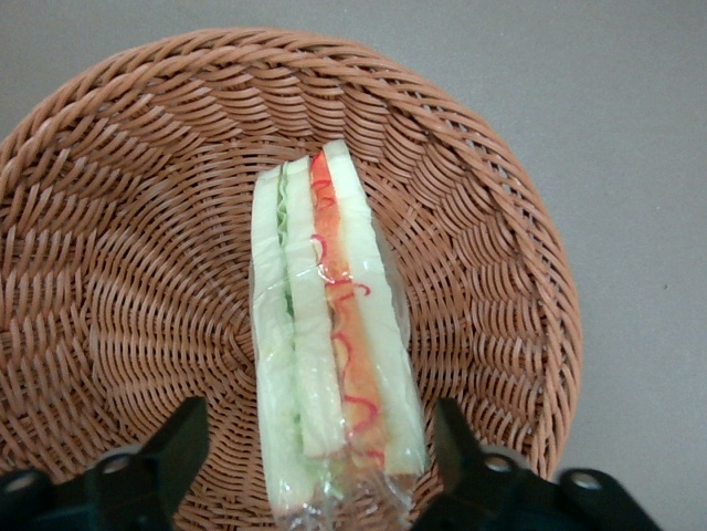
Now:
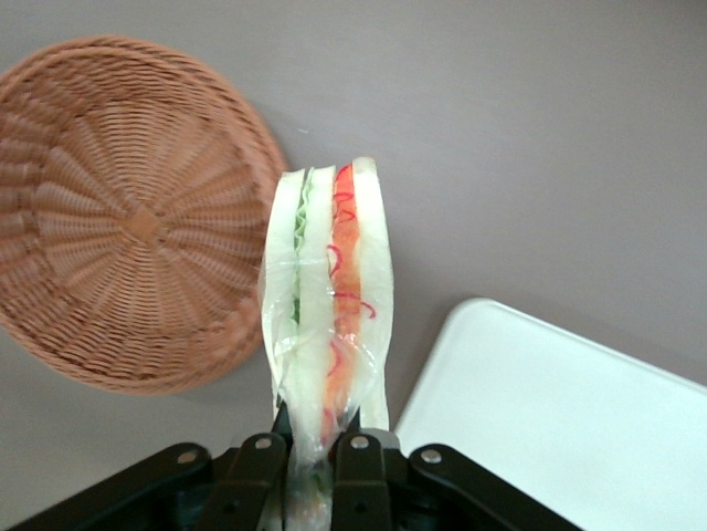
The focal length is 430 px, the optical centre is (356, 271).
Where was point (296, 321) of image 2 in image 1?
moved
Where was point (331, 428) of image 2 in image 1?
moved
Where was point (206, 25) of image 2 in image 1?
[463, 57]
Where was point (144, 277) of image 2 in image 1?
[241, 417]
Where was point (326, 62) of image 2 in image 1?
[632, 168]
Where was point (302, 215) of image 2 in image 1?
moved
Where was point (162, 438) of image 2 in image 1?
out of view
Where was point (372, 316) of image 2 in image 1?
moved
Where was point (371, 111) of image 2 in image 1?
[674, 259]
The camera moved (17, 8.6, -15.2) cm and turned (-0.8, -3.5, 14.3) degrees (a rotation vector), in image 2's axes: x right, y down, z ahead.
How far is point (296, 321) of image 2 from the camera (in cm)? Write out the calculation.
In image 1: it moved, so can't triangulate
Depth by eye: about 15.5 cm
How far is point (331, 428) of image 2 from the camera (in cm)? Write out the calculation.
In image 1: it moved, so can't triangulate
Depth by eye: about 13.4 cm
